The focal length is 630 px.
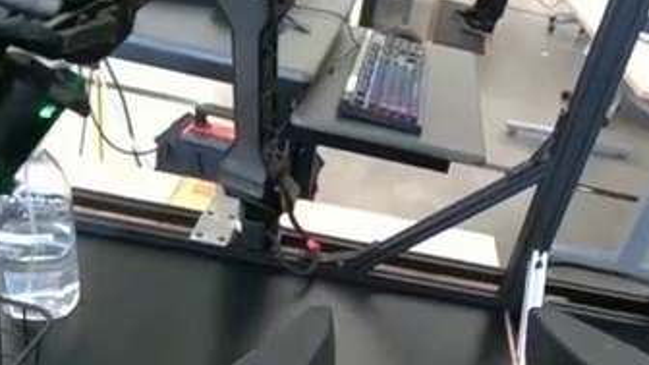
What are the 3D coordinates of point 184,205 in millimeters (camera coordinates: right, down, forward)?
(-203, 35, 938)

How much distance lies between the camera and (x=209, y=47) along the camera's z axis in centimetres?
114.0

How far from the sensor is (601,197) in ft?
10.70

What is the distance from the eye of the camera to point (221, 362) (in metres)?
0.70

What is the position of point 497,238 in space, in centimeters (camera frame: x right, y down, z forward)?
(29.4, 9.5, 103.9)

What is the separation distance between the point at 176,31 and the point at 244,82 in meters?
0.53

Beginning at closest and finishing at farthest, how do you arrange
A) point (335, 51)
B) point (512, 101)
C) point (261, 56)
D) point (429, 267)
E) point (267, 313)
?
point (261, 56)
point (267, 313)
point (429, 267)
point (335, 51)
point (512, 101)

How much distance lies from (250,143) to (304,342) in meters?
0.67

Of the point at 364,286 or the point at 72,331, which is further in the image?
the point at 364,286

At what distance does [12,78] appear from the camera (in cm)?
39.9

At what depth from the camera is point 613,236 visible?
2.95 m

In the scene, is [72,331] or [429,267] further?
[429,267]

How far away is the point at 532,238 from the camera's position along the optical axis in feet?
2.60

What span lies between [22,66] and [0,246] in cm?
32.7

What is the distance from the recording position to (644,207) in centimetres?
251.7

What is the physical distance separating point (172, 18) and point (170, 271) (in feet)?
1.97

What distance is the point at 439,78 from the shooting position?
4.679ft

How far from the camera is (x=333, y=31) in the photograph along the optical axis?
4.347ft

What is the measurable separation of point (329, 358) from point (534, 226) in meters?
0.74

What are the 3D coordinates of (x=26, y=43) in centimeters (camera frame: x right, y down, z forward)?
(-17.6, -8.2, 39.1)

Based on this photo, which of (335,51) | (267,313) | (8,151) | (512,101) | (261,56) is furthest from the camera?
(512,101)

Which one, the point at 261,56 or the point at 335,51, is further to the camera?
the point at 335,51

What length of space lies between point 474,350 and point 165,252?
0.42 metres
